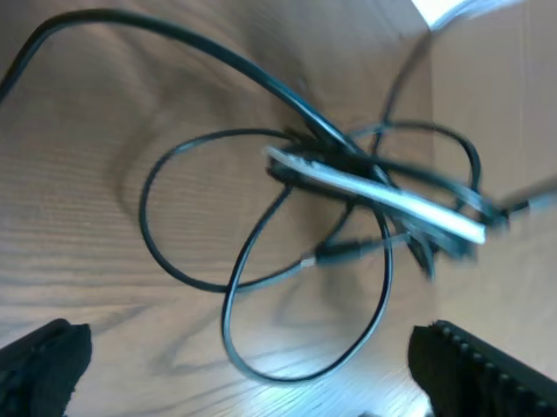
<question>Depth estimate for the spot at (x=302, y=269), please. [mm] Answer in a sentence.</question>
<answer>The depth of the spot at (x=302, y=269) is 424 mm.</answer>
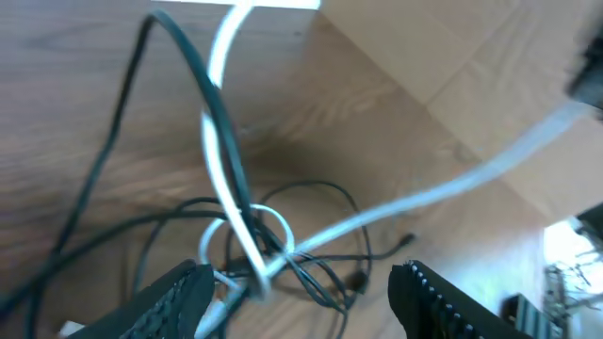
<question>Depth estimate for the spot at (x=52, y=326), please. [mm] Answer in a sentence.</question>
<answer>The depth of the spot at (x=52, y=326) is 210 mm.</answer>
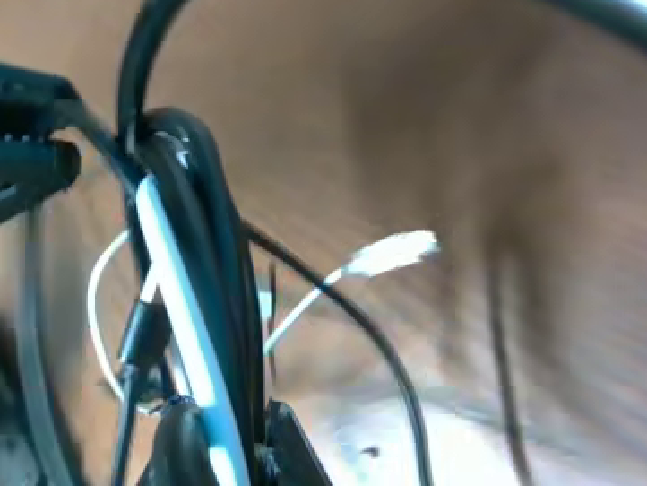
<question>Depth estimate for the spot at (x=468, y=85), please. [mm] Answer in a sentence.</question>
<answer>The depth of the spot at (x=468, y=85) is 281 mm.</answer>
